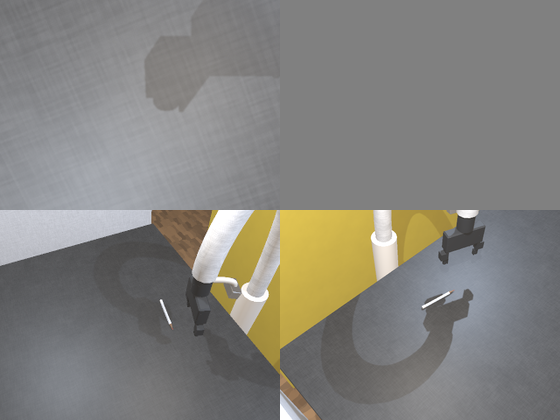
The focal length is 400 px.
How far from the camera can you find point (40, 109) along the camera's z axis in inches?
8.90

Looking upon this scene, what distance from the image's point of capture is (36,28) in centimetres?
22.0

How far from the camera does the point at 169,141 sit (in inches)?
8.46

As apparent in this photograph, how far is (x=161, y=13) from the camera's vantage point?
0.674 feet

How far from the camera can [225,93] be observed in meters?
0.205
